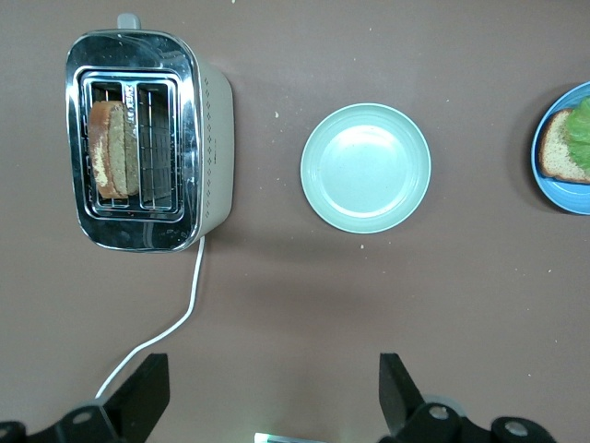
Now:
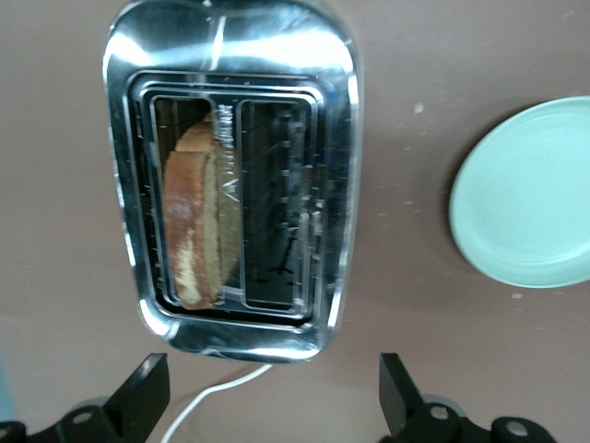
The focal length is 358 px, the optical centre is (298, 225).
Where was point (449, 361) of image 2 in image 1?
[324, 306]
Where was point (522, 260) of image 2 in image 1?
[358, 217]
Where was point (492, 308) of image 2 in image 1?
[348, 258]
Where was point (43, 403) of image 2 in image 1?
out of view
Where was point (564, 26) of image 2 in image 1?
[353, 66]
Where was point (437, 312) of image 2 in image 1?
[309, 263]
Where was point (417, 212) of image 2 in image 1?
[284, 186]
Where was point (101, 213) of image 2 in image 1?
[61, 195]
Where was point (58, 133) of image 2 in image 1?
[35, 135]
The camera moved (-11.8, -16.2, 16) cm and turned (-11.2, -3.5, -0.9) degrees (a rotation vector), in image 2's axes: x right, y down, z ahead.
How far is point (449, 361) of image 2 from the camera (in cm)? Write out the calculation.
Same point in image 1: (324, 306)
Lens distortion: small
Without the rotation = (324, 306) rotated by (11.2, 3.5, 0.9) degrees = (345, 235)
Disparity in y = 235 − 361 = -126 px
Pixels from centre = 235 − 225 = 10 px
Depth = (focal length × move down − pixels from centre × move ahead) / disparity = (358 × (-16.2) − 10 × 16) / (-126) = (-5799.6 − 160) / (-126) = -5959.6 / (-126) = 47.3 cm
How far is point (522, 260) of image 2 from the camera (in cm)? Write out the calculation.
Same point in image 1: (358, 217)
Lens distortion: small
Without the rotation = (358, 217) rotated by (11.2, 3.5, 0.9) degrees = (383, 146)
Disparity in x = 383 − 522 = -139 px
Pixels from centre = 383 − 298 = 85 px
Depth = (focal length × move right − pixels from centre × move ahead) / disparity = (358 × (-11.8) − 85 × 16) / (-139) = (-4224.4 − 1360) / (-139) = -5584.4 / (-139) = 40.2 cm
